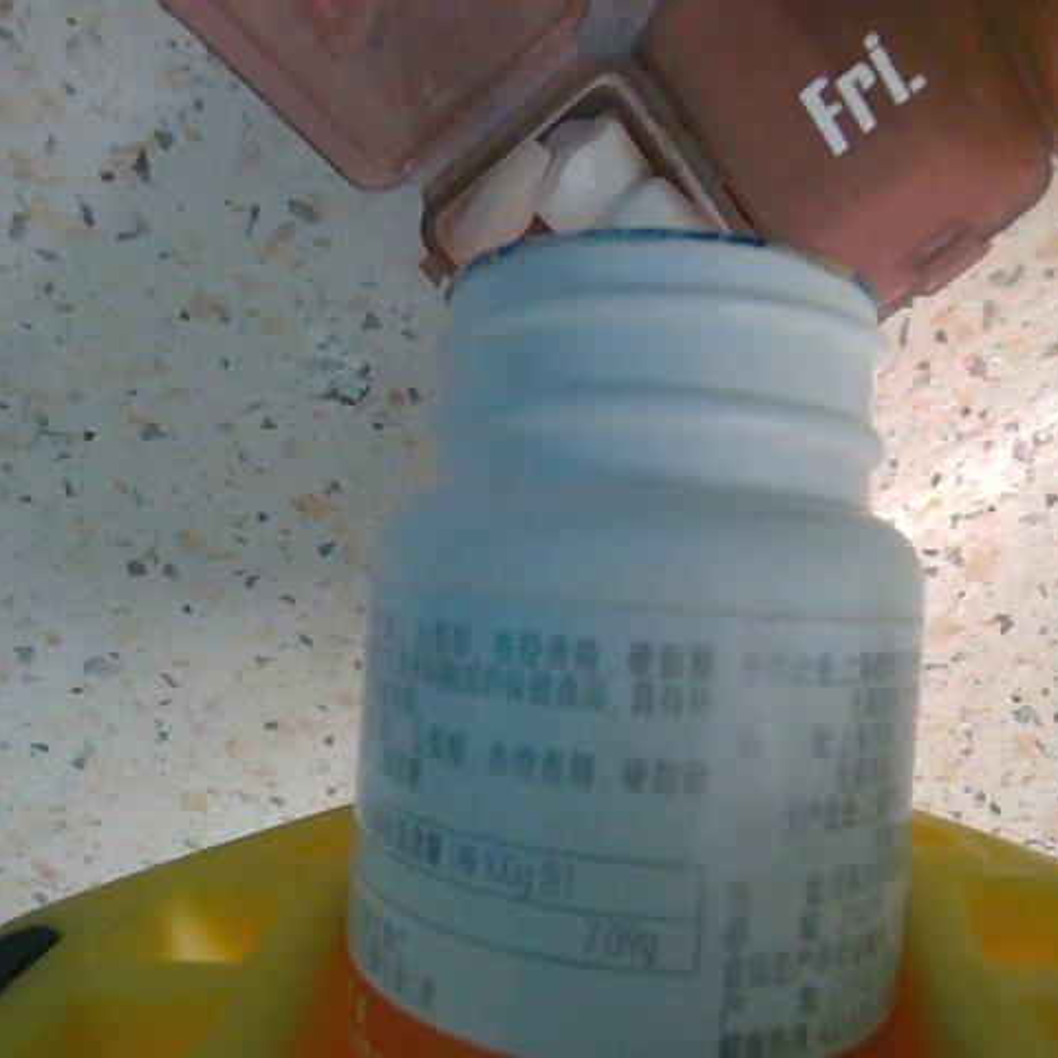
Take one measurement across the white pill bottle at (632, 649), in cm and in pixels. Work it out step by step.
True span ≈ 4.0 cm
Endpoints: (370, 634), (918, 667)
Span in pixels = sqrt((918 - 370)^2 + (667 - 634)^2) = 549 px
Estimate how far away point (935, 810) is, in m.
0.142
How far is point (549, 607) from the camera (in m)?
0.054
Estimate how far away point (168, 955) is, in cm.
6.6
